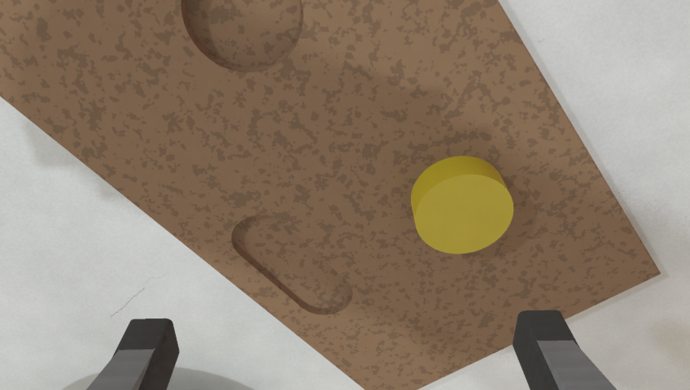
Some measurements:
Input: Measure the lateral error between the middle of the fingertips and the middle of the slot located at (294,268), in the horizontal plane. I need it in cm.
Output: 4
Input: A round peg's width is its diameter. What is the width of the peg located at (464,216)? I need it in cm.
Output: 3
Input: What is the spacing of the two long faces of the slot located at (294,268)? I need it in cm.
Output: 2
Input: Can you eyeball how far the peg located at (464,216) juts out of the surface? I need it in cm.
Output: 1
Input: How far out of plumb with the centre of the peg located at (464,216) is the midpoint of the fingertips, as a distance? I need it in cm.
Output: 4
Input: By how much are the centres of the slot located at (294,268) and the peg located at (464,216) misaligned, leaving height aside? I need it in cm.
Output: 6
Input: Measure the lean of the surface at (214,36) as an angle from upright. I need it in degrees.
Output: 90
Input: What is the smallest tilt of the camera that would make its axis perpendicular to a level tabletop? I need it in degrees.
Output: 34
